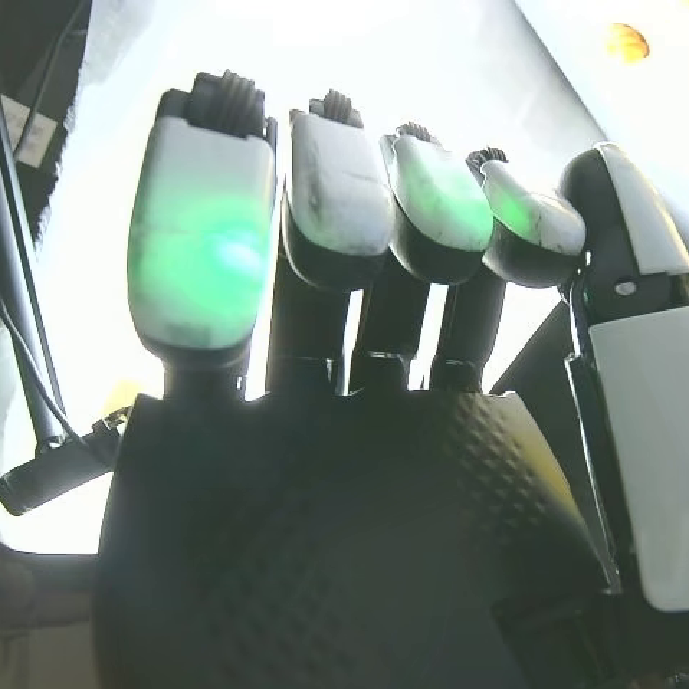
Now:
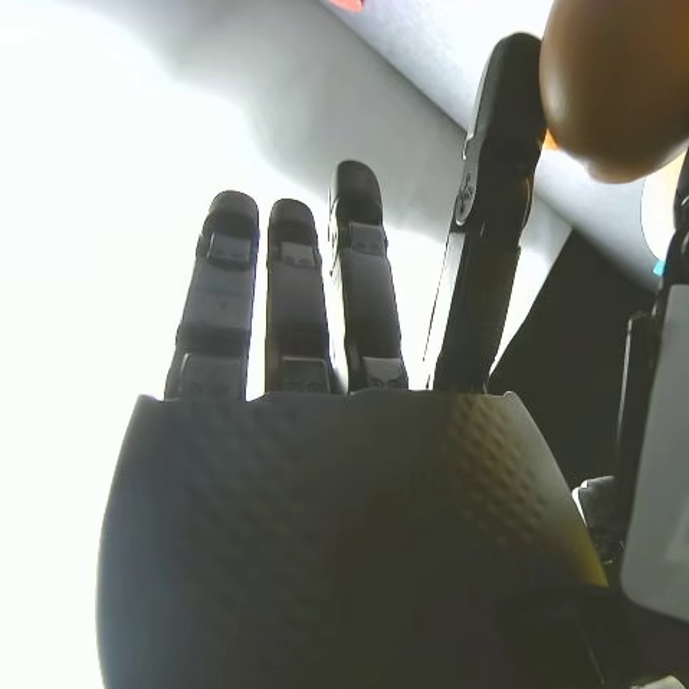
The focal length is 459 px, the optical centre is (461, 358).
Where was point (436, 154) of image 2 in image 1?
[545, 93]
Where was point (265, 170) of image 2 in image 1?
[437, 69]
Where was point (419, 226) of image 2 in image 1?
[524, 143]
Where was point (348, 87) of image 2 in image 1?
[498, 28]
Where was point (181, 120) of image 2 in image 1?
[400, 24]
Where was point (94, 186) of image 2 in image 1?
[344, 51]
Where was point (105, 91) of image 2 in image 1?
out of view
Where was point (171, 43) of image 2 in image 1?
out of view
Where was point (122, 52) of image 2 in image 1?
out of view
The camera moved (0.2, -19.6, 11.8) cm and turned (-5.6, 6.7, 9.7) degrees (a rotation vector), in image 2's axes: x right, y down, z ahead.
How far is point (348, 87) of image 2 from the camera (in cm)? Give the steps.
Match in image 1: (498, 28)
Lens distortion: too large to triangulate
Depth ≈ 30.2 cm
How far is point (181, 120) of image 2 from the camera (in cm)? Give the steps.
Match in image 1: (400, 24)
Lens distortion: too large to triangulate
Depth ≈ 25.1 cm
